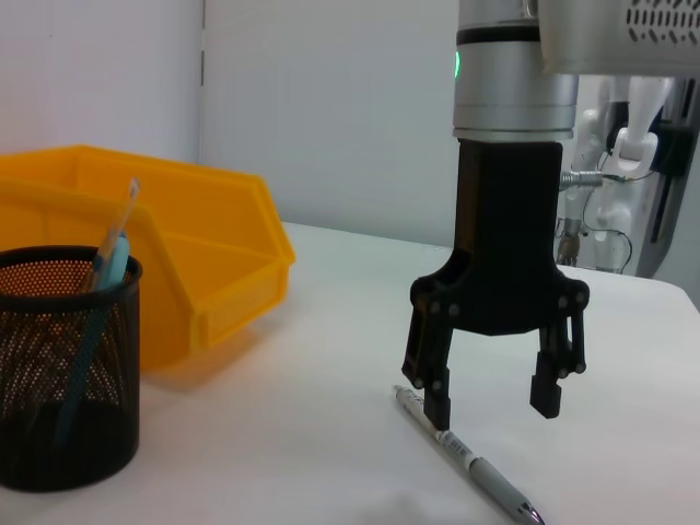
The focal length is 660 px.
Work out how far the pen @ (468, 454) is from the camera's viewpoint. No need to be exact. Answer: 37 cm
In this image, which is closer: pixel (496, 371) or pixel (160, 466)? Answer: pixel (160, 466)
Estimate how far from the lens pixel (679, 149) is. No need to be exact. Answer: 184 cm
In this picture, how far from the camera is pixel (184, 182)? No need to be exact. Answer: 54 cm
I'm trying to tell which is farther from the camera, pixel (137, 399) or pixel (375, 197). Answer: pixel (375, 197)
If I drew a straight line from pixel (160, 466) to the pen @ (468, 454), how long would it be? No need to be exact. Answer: 17 cm
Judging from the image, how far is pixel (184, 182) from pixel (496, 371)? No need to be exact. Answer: 29 cm
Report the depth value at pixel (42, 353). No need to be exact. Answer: 31 cm
